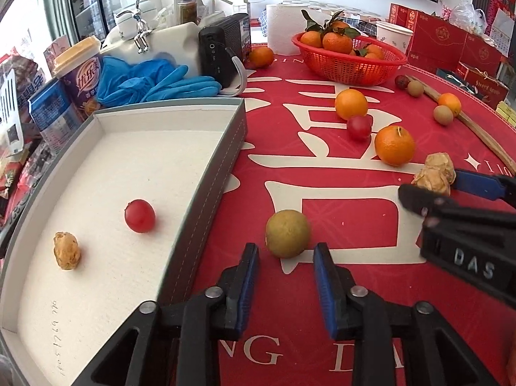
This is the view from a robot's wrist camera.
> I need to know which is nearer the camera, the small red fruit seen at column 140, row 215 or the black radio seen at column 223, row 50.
The small red fruit
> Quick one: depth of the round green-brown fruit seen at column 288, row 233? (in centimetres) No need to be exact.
About 11 cm
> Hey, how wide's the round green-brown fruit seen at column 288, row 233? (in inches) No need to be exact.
About 1 in
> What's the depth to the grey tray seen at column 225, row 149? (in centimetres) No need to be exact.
About 14 cm
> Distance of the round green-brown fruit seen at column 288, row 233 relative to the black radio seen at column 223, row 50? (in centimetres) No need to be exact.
About 23 cm
